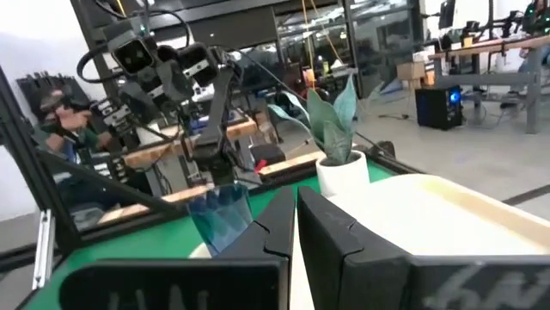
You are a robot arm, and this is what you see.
> What distance separates the spot at pixel x=514, y=155 from the spot at pixel x=54, y=264 in m? Reply in plain English.
Straight-line distance, the spot at pixel x=514, y=155 to the spot at pixel x=54, y=264: 2.96m.
> What's the difference between how far the spot at pixel x=423, y=90 is and how far the spot at pixel x=514, y=155 is from the camera in m? Answer in a sentence.
The depth gap between the spot at pixel x=514, y=155 and the farther spot at pixel x=423, y=90 is 1.05m.
> distance from camera to the spot at pixel x=412, y=159 in m? Answer in a sentence.
From the viewpoint of this photo, the spot at pixel x=412, y=159 is 2.65m away.
> Is the spot at pixel x=65, y=157 further away from the camera than the spot at pixel x=242, y=41?
Nope
> What is the distance between the camera and the spot at pixel x=446, y=134 in m? Answer in a sentence.
The distance between the lens and the spot at pixel x=446, y=134 is 3.05m.
> Would you say the spot at pixel x=54, y=264 sits under 1.3m away from the camera?
Yep
